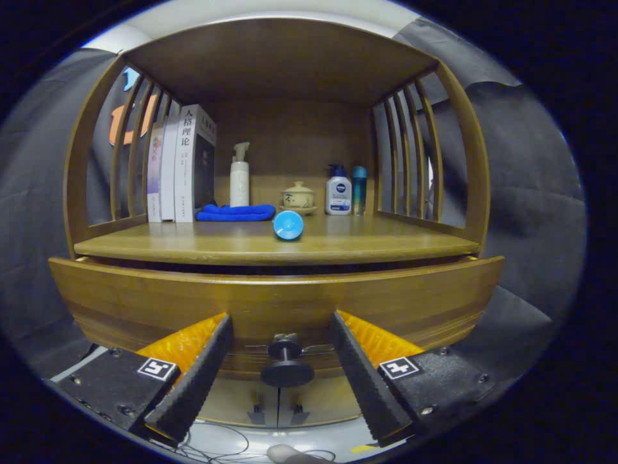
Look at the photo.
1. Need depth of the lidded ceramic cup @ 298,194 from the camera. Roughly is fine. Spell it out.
Eighteen inches.
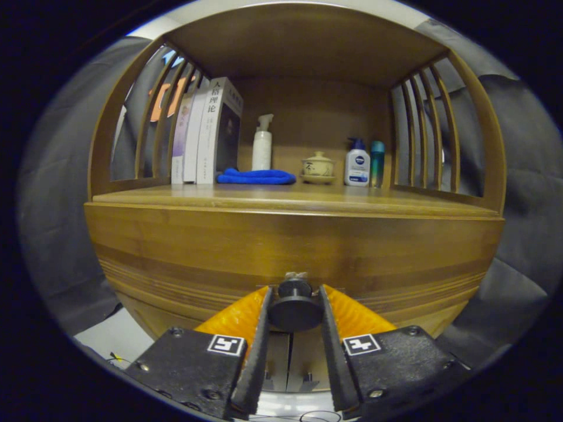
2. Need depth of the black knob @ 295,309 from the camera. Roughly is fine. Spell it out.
Four inches.
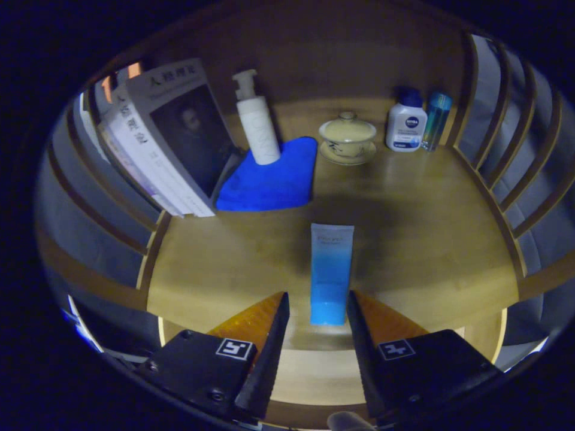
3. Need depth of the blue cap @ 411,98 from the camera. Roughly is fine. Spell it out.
Seven inches.
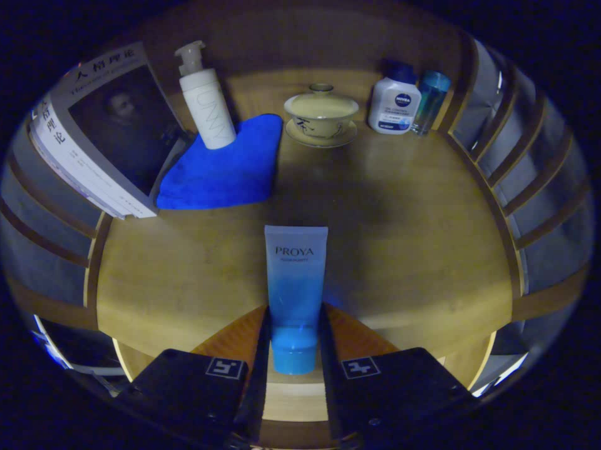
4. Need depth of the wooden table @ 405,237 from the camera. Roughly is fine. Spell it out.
Seven inches.
